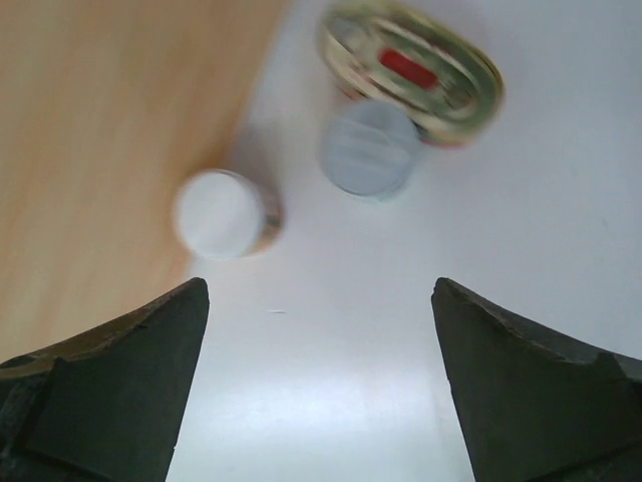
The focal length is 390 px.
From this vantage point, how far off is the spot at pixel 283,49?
34.7 centimetres

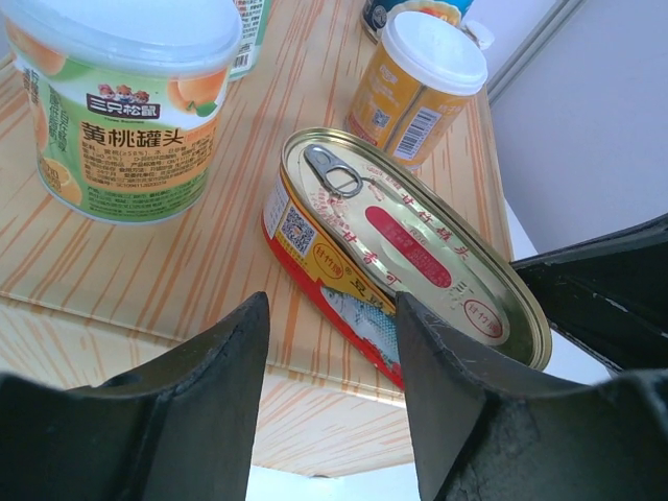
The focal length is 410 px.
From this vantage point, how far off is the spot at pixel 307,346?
17.8 centimetres

